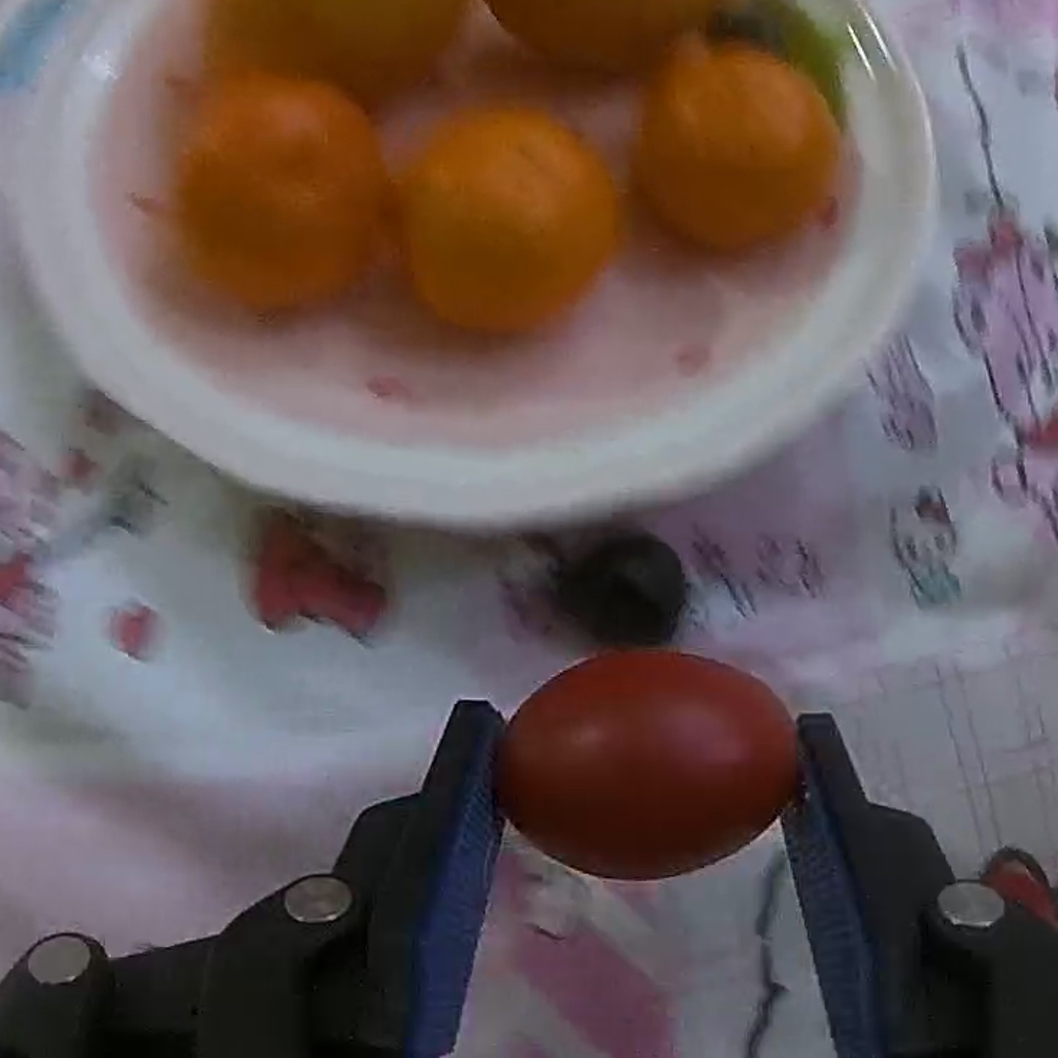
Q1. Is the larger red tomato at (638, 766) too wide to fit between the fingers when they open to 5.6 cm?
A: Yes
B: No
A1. B: No

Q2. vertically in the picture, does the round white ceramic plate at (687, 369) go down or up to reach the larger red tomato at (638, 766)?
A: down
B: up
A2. A: down

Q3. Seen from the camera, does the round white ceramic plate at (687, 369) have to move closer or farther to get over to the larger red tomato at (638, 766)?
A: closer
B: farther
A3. A: closer

